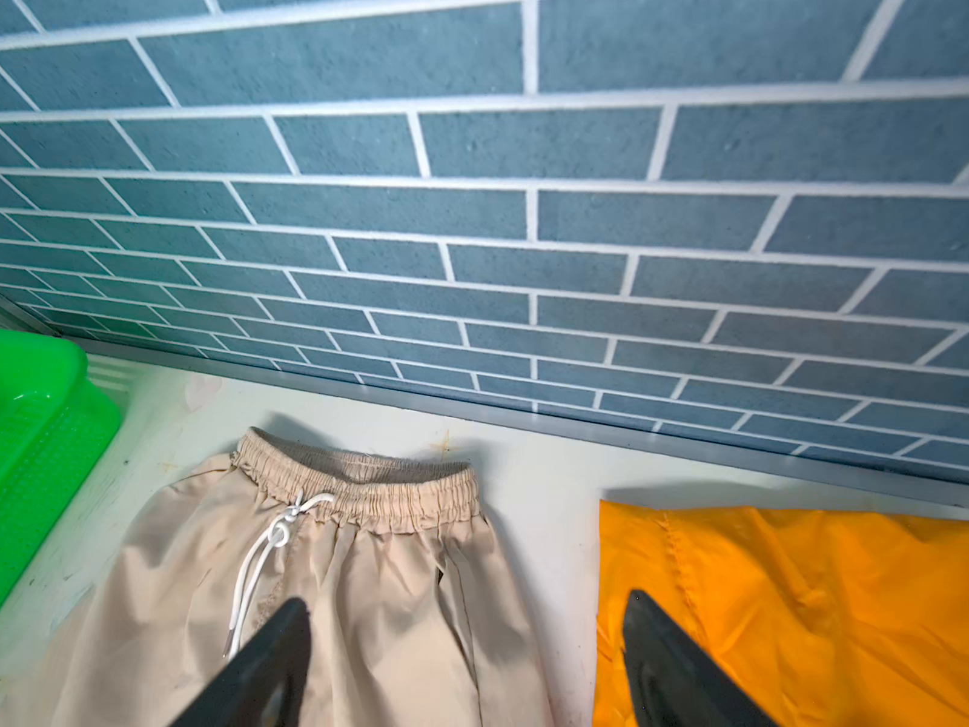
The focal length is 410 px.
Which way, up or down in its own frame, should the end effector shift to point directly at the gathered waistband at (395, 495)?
Down.
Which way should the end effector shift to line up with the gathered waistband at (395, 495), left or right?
Left.
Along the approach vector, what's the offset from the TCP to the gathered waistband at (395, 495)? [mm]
Approximately 259 mm.
